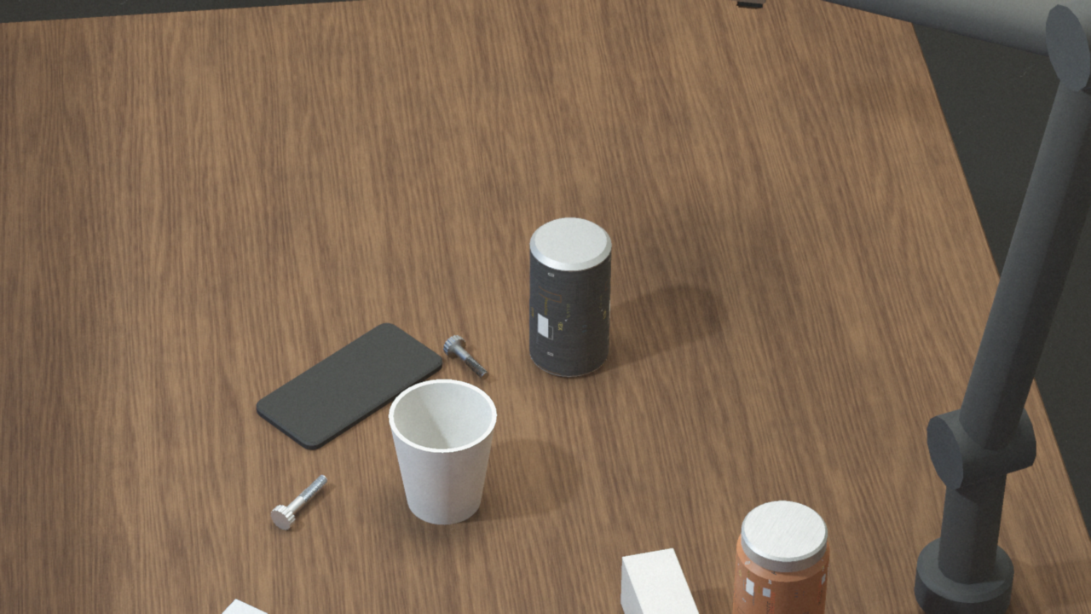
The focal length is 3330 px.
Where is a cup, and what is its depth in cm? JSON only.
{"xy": [443, 448], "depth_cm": 264.1}
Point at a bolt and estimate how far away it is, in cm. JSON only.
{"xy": [458, 350], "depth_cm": 275.2}
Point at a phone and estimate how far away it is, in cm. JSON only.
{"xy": [349, 385], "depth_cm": 272.5}
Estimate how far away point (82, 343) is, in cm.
277.5
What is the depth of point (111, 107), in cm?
302.1
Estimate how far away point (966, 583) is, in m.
2.519
